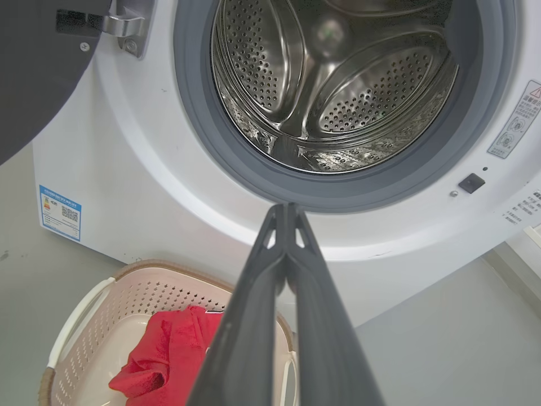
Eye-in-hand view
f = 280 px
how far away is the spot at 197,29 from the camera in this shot The depth is 27.4 cm.
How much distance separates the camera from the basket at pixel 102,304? Roughly 38.8 cm.
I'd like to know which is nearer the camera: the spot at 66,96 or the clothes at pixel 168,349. The closer one is the spot at 66,96.
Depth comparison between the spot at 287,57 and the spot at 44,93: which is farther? The spot at 287,57 is further away.
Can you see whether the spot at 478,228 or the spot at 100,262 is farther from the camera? The spot at 100,262 is farther.
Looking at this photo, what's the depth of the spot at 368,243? Around 40.6 cm.
